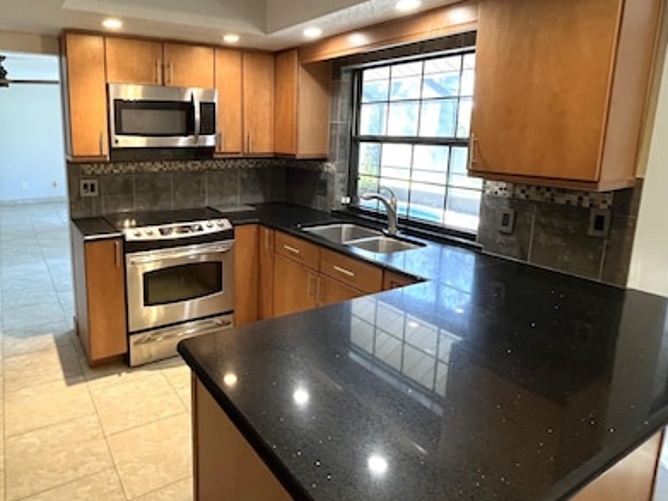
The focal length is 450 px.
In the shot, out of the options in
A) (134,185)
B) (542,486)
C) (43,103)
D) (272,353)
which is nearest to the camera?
(542,486)

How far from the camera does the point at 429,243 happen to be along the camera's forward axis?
283cm

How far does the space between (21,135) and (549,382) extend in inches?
363

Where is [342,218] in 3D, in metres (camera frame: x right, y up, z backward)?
(0.03, 0.25, -3.40)

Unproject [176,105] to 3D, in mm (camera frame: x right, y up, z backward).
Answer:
(-1094, 1008, -2901)

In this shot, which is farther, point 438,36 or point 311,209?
point 311,209

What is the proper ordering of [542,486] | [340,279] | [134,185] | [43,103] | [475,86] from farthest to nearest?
[43,103]
[134,185]
[340,279]
[475,86]
[542,486]

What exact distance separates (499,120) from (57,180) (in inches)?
341

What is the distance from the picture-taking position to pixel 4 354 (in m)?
2.84

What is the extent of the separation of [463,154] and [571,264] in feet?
2.90

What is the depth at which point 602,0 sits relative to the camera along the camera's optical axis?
1.82 meters

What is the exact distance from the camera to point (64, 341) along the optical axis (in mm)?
3095

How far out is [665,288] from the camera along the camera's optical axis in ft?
7.97

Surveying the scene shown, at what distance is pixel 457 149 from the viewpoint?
2894 mm

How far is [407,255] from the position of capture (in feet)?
8.29

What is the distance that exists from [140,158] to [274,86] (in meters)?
1.18

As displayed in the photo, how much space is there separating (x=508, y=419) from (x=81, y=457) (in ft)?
6.35

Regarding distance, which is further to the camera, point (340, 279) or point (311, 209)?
point (311, 209)

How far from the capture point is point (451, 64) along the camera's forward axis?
283cm

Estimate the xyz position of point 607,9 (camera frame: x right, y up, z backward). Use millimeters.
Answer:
(982, 903, -1813)

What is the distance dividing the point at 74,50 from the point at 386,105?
2.14 metres

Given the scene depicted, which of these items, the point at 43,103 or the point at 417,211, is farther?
the point at 43,103

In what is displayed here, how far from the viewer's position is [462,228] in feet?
9.60
